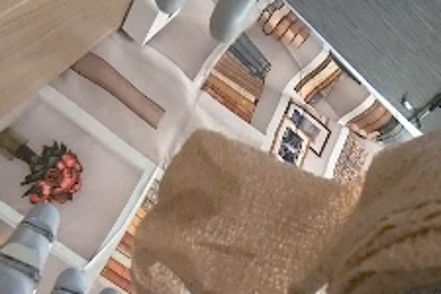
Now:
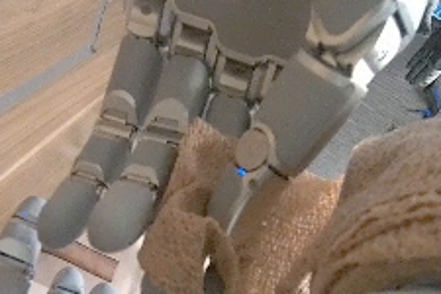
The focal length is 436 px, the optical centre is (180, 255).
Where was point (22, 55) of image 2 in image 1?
out of view
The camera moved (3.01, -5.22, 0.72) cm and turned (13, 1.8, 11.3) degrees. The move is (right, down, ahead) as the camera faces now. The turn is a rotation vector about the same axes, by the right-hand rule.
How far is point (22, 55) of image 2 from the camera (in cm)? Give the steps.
Match in image 1: out of view, so can't triangulate
Depth ≈ 41.1 cm
